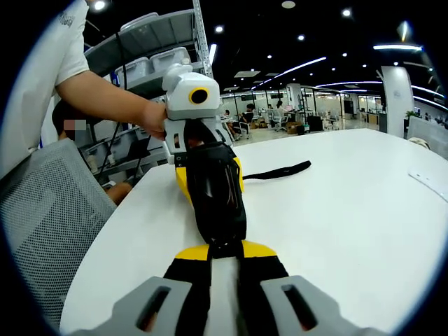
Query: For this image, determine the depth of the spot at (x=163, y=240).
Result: 143mm
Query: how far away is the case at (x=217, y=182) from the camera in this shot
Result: 115mm
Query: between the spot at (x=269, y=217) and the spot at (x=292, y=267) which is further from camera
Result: The spot at (x=269, y=217)
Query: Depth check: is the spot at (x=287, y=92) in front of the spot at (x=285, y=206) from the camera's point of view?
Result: No
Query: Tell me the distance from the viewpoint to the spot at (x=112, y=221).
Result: 187mm
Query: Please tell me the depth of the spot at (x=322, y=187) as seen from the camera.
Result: 181mm
